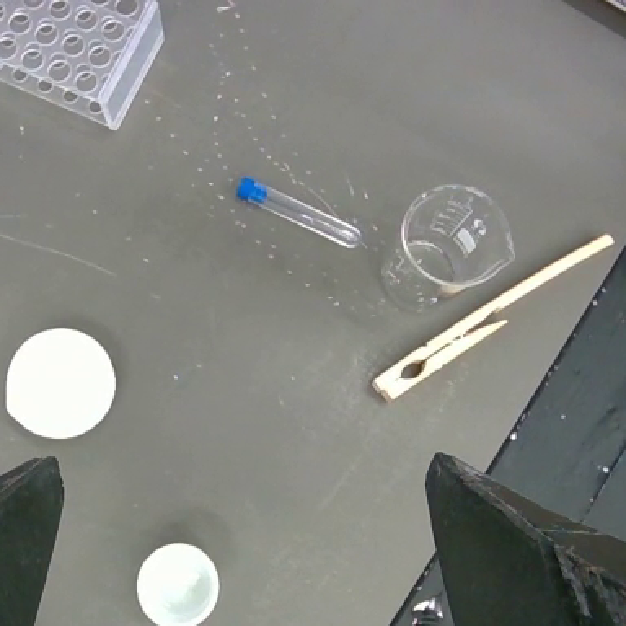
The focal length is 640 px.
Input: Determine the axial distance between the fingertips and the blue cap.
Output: Roughly 279 mm
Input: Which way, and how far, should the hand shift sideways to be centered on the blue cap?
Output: 6 mm to the right
